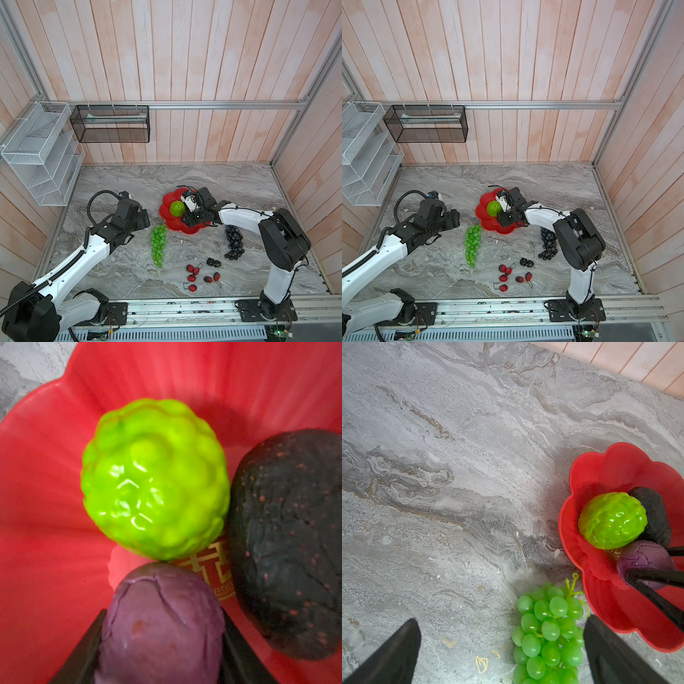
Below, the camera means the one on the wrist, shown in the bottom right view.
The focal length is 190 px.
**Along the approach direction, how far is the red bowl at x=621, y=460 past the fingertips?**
The red bowl at x=621, y=460 is 23.4cm ahead.

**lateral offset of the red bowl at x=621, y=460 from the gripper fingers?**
My estimate is 18.6cm right.

